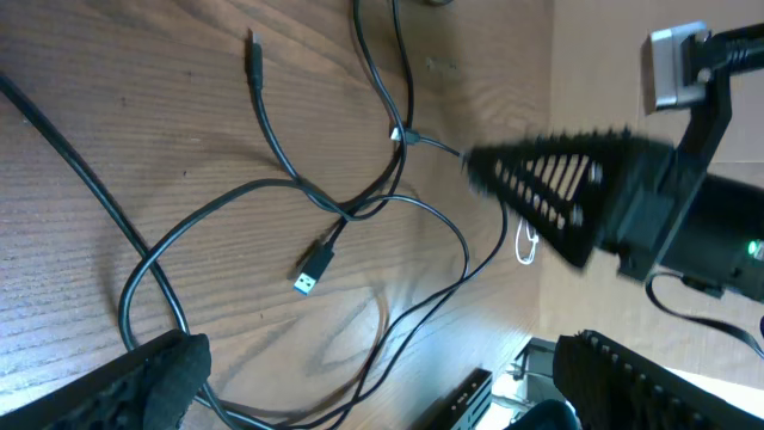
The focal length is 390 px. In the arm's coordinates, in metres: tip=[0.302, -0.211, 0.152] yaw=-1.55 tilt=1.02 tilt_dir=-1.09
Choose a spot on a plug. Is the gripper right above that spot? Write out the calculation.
Plug: at (319, 256)
Spot straight below the gripper: (105, 269)
Offset right in the image ≈ 0.136 m
Offset up in the image ≈ -0.011 m (measured in the arm's xy plane; from this camera angle, the point appears above the landing spot)
Image right, in the arm's axes = (cos(yaw), sin(yaw)) = (cos(-1.55), sin(-1.55)) = (0.021, -1.000)
Image up, in the arm's axes = (-sin(yaw), cos(yaw)) = (1.000, 0.021)
Move = offset right × image right + offset up × image up = 0.136 × (0.021, -1.000) + (-0.011) × (1.000, 0.021) = (-0.008, -0.136) m
Goal = tip + move = (0.302, -0.211) + (-0.008, -0.136) = (0.294, -0.347) m
Length of the move = √((-0.008)² + (-0.136)²) = 0.136 m
Lined up (within 0.02 m)? 0.136 ≥ 0.02, so no
